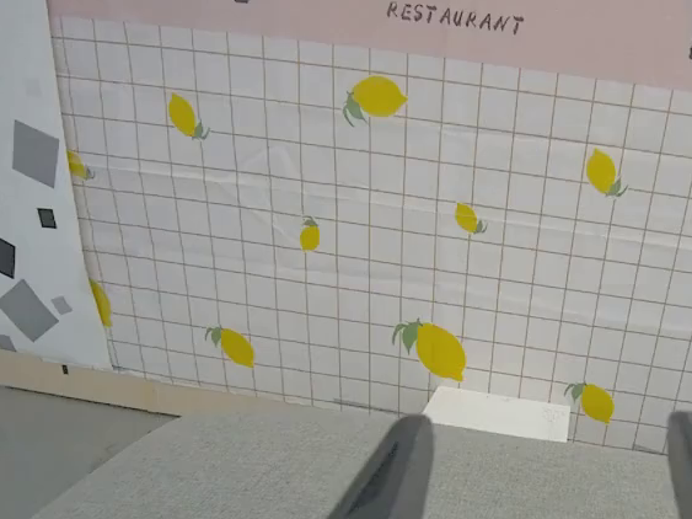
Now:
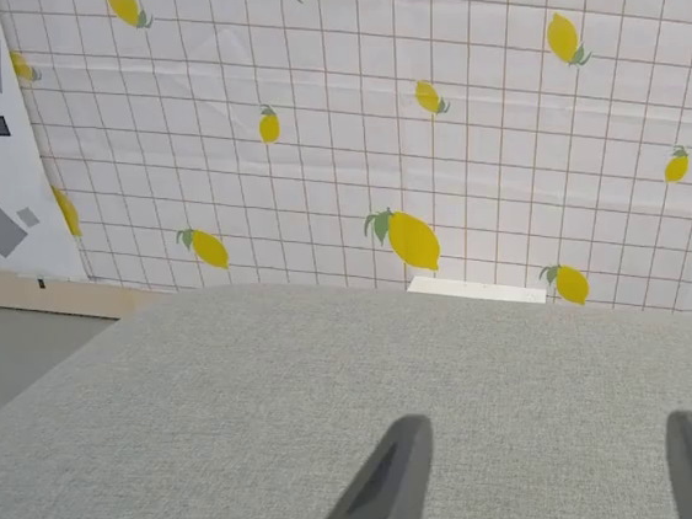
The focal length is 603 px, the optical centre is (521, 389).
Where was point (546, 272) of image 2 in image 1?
[571, 389]
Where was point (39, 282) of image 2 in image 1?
[63, 367]
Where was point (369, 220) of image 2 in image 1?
[398, 329]
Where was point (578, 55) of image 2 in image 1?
[615, 188]
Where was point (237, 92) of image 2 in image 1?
[282, 203]
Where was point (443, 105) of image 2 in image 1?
[480, 226]
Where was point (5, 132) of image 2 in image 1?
[52, 224]
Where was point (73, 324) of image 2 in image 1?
[90, 411]
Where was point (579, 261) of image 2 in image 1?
[605, 380]
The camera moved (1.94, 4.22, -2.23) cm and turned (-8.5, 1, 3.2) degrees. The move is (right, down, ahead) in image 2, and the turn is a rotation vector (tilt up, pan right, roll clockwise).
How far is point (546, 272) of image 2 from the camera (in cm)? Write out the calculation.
Match in image 1: (571, 389)
Lens distortion: small
Without the rotation = (571, 389) rotated by (8.5, -1, -3.2) degrees = (558, 296)
Parallax in y = 296 − 272 = 24 px
Pixels from centre = 296 − 389 = -93 px
Depth = (focal length × move down − pixels from centre × move ahead) ÷ parallax = (603 × 4.22 − (-93) × (-2.23)) ÷ 24 = (2544.66 − 207.39) ÷ 24 = 2337.27 ÷ 24 = 97.4 cm
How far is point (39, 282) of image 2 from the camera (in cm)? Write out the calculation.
Match in image 1: (63, 367)
Lens distortion: too large to triangulate
Depth by eye ≈ 104.4 cm
